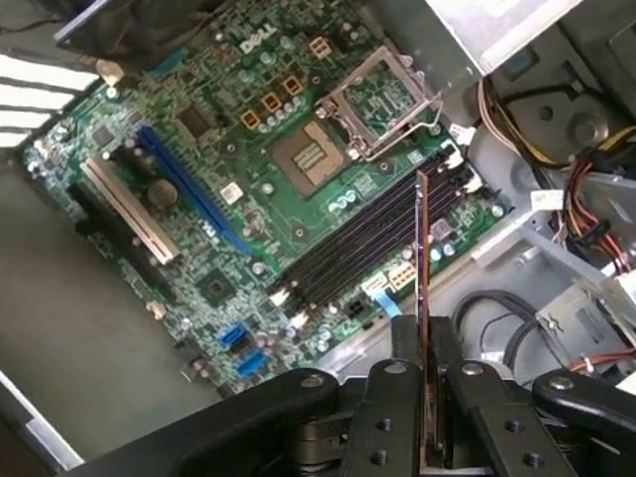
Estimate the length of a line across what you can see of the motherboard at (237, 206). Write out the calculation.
Actual size ≈ 24.8 cm
Opposite edges: (132, 288), (414, 72)
Size in the image = sqrt((414 - 132)^2 + (288 - 72)^2) = 355 px
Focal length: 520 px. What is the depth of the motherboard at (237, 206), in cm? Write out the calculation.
Distance = focal length * actual size / size in the image = 520 * 24.8 / 355 = 36.3 cm
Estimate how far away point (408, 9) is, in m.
0.253
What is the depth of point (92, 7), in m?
0.207
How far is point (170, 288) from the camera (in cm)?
36.6
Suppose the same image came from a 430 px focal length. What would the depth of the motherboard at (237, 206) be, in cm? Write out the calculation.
Distance = focal length * actual size / size in the image = 430 * 24.8 / 355 = 30.0 cm
